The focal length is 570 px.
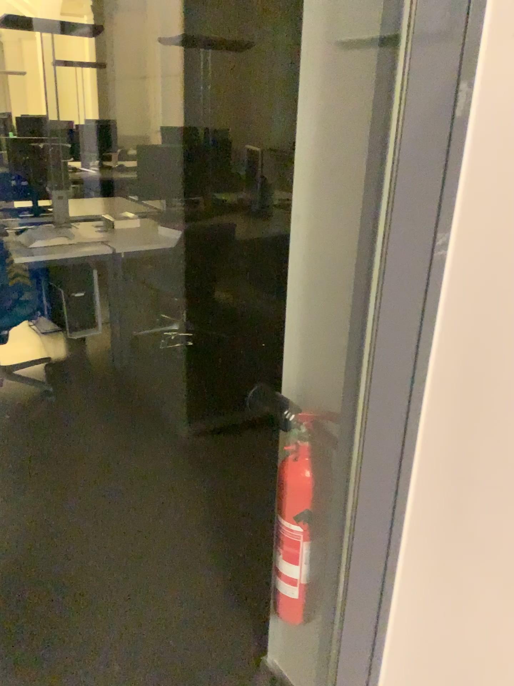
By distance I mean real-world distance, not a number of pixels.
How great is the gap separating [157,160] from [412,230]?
337 centimetres

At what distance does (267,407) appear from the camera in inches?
121

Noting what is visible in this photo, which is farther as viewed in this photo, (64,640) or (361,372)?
(64,640)

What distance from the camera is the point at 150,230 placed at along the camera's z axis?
3.96m

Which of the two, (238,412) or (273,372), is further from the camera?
(273,372)

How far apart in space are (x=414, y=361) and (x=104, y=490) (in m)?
1.82

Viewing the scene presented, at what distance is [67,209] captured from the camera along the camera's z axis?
159 inches

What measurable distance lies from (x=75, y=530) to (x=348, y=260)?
64.9 inches

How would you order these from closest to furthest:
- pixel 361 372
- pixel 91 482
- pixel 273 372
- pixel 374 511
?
pixel 361 372 < pixel 374 511 < pixel 91 482 < pixel 273 372

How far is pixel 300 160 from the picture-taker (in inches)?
42.6

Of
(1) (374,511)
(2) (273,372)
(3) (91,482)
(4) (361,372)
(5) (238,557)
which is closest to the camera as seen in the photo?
(4) (361,372)

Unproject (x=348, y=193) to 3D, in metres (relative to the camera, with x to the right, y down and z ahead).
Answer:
(0.16, -0.25, 1.00)

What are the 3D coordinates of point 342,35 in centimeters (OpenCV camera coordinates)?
(14, -49, 93)

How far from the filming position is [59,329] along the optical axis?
3471 millimetres

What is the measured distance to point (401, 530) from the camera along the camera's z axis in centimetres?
102

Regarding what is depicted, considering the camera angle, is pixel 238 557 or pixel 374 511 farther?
pixel 238 557

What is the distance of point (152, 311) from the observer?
3916 mm

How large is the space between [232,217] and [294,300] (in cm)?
333

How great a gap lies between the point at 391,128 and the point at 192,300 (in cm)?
292

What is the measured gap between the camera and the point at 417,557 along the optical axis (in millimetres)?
1002

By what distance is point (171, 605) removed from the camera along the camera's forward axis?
5.98 feet

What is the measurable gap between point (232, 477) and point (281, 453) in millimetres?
1434

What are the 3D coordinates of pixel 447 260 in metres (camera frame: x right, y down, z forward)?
(0.28, -0.11, 0.83)
